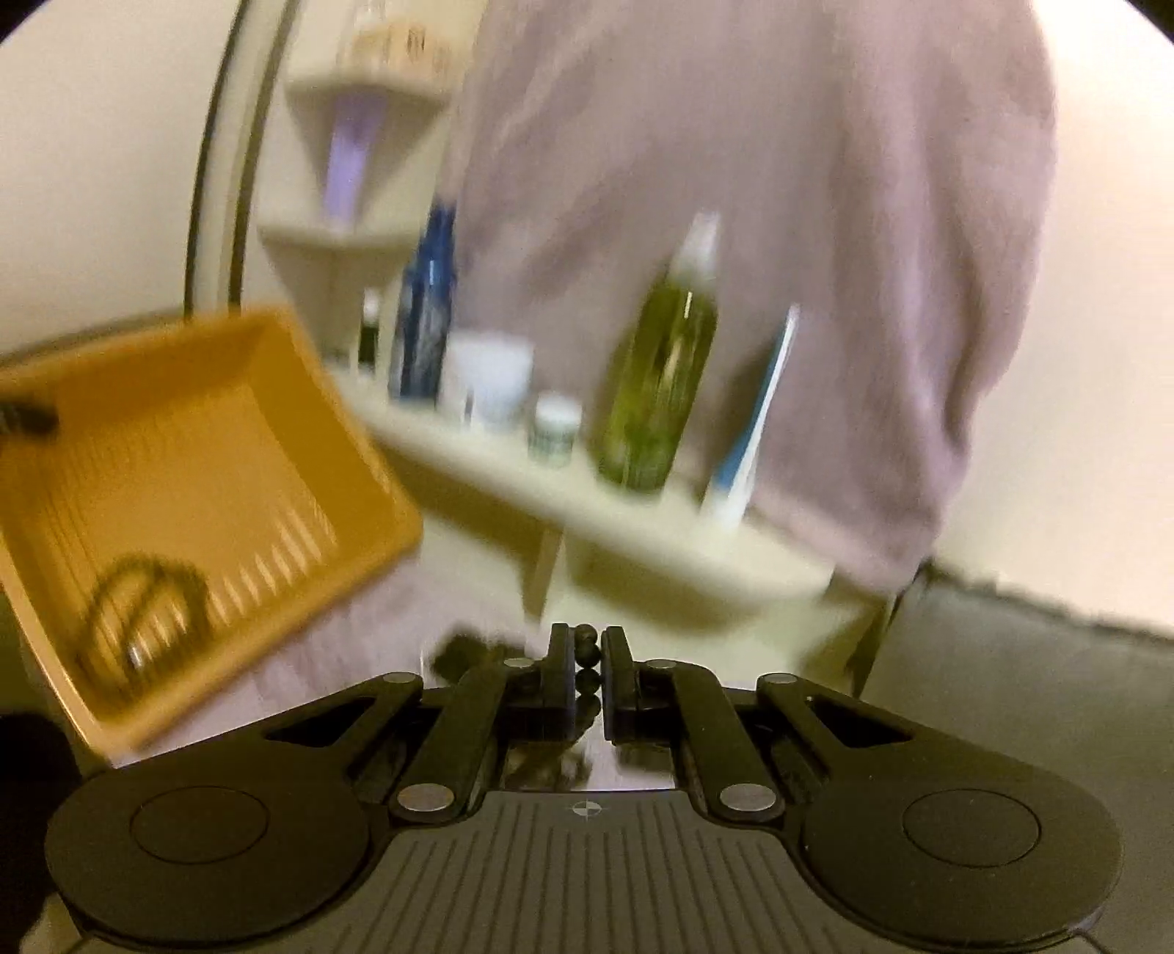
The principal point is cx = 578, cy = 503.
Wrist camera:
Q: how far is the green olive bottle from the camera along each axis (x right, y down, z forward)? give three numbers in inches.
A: [1.9, -3.6, 12.0]
